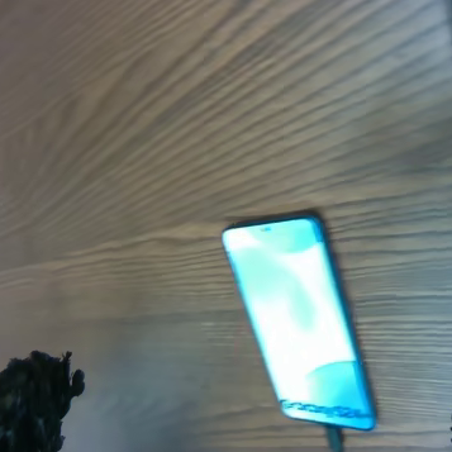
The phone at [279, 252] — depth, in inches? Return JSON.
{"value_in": 10.4}

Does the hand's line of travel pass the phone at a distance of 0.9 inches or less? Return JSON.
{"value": false}

